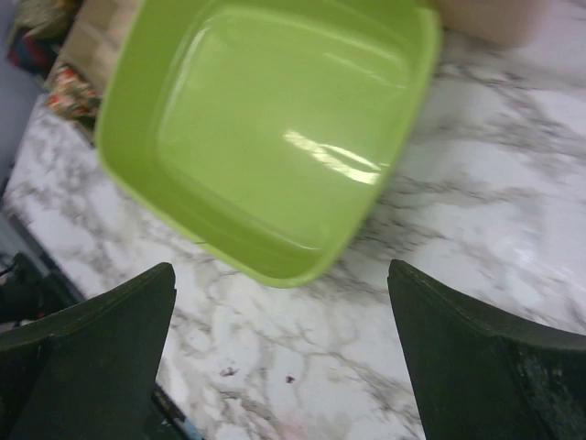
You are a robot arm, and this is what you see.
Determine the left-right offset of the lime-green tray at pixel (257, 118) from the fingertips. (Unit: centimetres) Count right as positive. -3.6
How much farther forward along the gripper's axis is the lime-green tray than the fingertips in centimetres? 28.3
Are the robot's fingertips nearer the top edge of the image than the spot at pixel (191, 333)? yes
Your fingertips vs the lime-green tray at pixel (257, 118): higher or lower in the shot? lower
